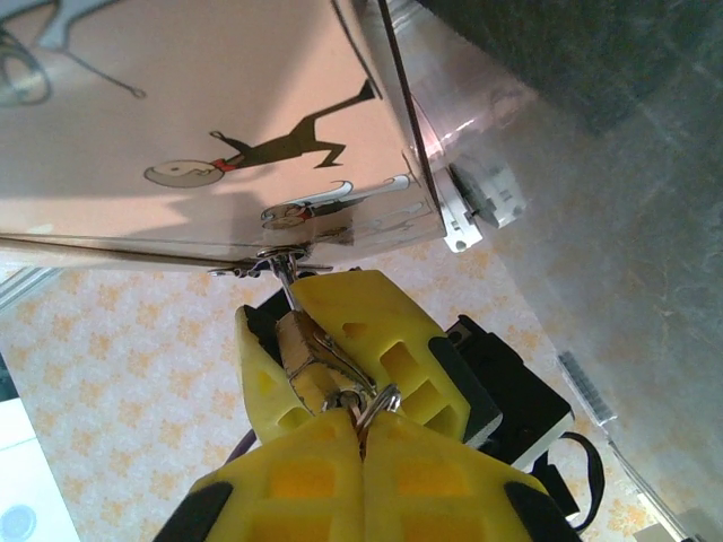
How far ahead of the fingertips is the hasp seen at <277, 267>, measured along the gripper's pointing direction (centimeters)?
6.8 centimeters
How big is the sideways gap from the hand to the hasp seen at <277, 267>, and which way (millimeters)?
left by 31 millimeters
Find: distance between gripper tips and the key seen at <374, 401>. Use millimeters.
7 millimeters
